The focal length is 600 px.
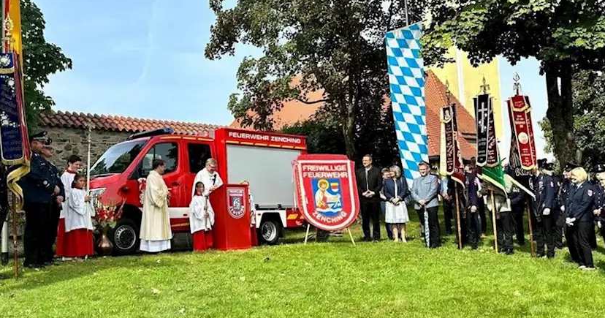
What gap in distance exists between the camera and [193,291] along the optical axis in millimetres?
6476

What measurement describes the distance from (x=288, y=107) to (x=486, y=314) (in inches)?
1075

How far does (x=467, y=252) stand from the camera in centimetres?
1009

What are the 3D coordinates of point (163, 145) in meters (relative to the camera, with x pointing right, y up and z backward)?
(-2.59, 0.26, -10.98)

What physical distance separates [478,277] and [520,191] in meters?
3.18

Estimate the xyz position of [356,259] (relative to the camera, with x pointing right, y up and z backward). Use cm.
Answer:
(79, -150, -890)

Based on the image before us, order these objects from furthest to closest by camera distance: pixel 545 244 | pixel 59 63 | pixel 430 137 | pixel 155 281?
pixel 430 137 → pixel 59 63 → pixel 545 244 → pixel 155 281

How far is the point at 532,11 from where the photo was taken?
14.2 metres

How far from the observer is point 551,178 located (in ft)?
31.4

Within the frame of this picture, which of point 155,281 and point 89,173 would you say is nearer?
point 155,281

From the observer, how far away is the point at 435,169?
1317 centimetres

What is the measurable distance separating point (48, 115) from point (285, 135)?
7.74 metres

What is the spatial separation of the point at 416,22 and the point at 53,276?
45.3 feet

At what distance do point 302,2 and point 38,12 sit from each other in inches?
282

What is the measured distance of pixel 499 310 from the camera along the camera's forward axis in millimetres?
5914

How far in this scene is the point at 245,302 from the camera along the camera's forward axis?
19.6 feet

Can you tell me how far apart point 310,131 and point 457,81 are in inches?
503

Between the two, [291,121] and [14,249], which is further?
[291,121]

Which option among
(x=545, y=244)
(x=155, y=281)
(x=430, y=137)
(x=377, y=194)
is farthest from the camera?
(x=430, y=137)

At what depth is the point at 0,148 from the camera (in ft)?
25.1

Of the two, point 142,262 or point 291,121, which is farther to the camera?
point 291,121

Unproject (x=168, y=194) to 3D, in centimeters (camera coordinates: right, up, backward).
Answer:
(-239, -64, -1048)

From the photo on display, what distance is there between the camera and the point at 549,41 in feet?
51.1
